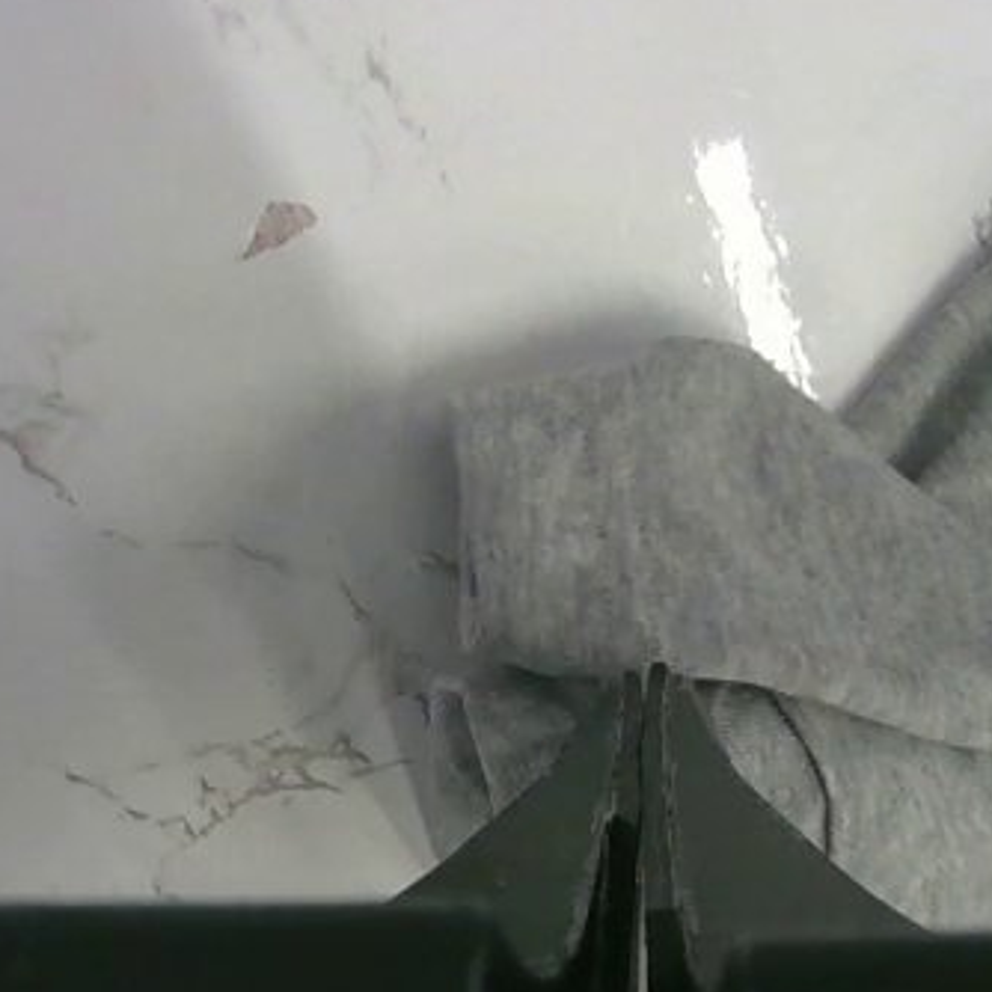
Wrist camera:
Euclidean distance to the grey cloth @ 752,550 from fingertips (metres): 0.04
